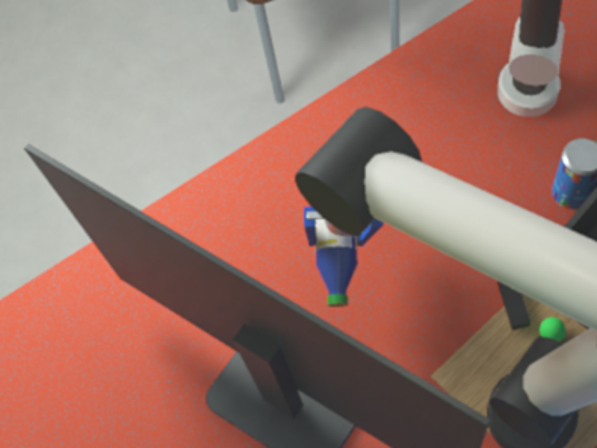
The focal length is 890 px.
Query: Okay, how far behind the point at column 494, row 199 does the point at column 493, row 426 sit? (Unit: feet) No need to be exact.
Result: 1
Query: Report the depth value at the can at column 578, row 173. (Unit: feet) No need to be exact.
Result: 4
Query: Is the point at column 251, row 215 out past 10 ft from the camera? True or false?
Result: false
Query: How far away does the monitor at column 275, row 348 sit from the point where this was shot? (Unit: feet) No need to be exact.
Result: 4
